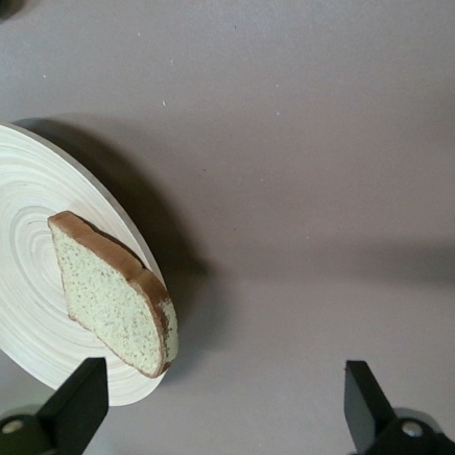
is the bread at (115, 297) sitting to the left of the fingers?
A: No
B: Yes

B

do the fingertips undershoot the bread when the gripper goes 0.09 m forward?
A: Yes
B: No

A

